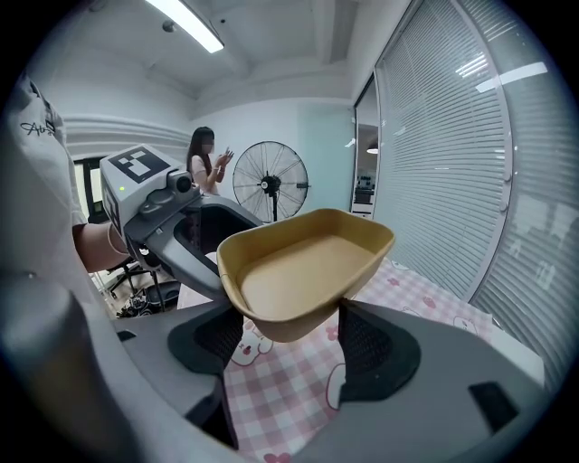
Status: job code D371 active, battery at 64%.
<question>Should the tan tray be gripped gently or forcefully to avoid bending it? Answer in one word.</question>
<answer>Gently</answer>
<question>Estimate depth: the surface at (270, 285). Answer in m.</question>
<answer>0.113</answer>
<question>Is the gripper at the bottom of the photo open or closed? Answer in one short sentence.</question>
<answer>The gripper is partly open, with its fingers apart.</answer>
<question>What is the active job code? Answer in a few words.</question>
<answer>The job code is D371.</answer>
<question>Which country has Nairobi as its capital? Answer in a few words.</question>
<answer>Kenya, in East Africa.</answer>
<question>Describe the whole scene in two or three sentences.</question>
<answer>A wide-angle view shows a tan tray held up over a table with a pink and white checked cloth. Another gripper with a black and white marker is on the left, near a person's arm. In the background, a person with long dark hair stands near a large fan, and there are glass panels with blinds on the right.</answer>
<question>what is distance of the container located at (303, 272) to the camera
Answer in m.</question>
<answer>0.122</answer>
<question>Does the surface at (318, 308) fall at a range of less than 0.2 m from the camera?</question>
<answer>Yes.</answer>
